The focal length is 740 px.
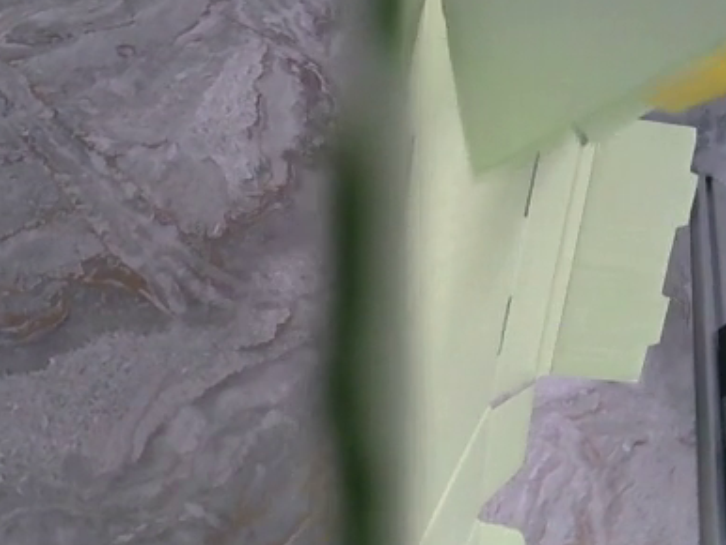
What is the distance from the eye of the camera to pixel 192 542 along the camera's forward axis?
0.292 m

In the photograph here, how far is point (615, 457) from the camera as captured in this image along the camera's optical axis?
432 mm

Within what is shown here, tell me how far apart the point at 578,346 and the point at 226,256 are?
0.658ft

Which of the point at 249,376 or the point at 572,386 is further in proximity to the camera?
the point at 572,386

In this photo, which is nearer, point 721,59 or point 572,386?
point 721,59

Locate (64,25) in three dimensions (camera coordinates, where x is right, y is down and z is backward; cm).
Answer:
(-18.3, -15.1, -45.6)

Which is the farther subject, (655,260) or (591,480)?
(591,480)

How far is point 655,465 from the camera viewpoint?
1.454ft

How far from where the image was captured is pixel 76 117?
41.1 cm

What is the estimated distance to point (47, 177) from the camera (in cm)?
37.7

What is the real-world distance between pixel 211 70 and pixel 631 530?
380mm

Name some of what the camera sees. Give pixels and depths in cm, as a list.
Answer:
- rail (711, 446): 47.8 cm

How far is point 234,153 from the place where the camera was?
45.1 centimetres

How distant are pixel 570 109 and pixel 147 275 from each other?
0.272 metres

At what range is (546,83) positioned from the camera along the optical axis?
0.138 meters

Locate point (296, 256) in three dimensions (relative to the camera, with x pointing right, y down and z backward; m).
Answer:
(-0.038, -0.009, -0.420)

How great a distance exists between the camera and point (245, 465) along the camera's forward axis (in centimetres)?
32.4

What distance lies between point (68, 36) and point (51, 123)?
7.9cm
